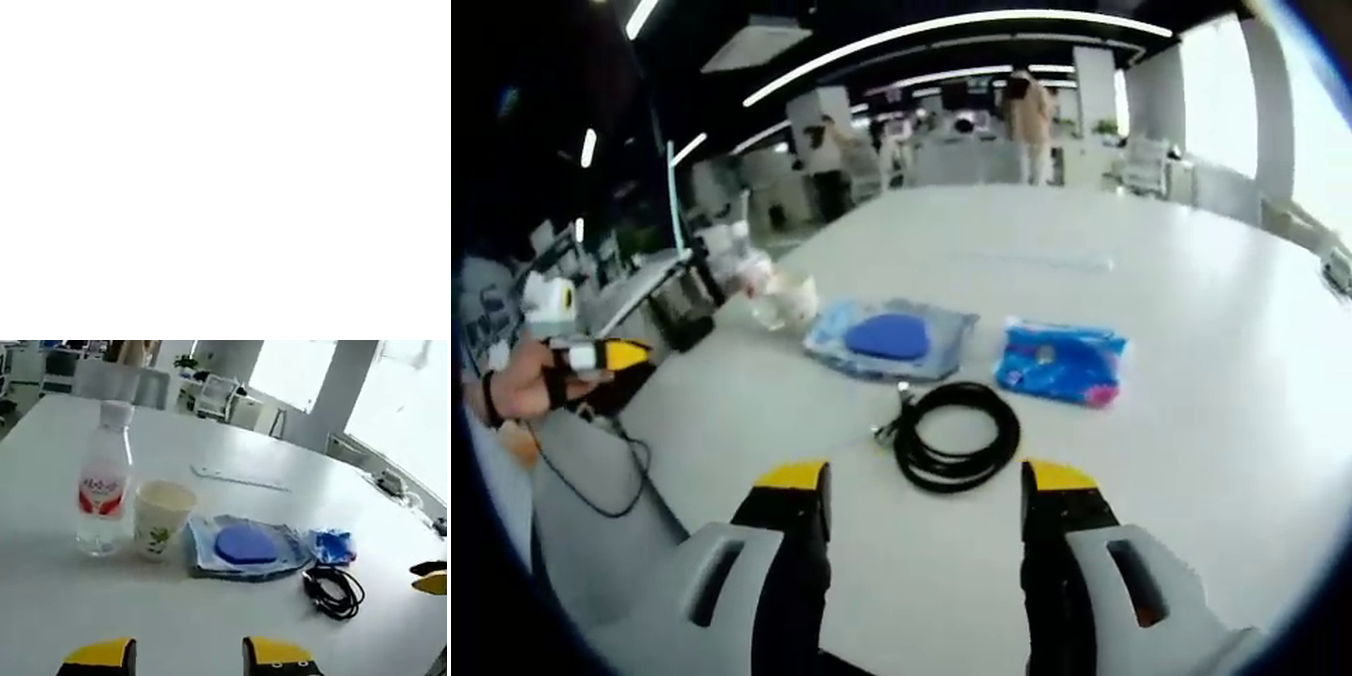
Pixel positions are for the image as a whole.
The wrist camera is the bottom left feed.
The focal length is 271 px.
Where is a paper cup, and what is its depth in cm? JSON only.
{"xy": [161, 518], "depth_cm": 29.1}
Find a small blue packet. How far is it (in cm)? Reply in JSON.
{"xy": [330, 546], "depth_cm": 48.3}
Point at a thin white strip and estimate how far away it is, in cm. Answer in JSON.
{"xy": [241, 476], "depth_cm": 67.0}
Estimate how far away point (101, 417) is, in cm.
23.2
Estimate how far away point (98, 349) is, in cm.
268.0
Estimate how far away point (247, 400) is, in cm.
331.9
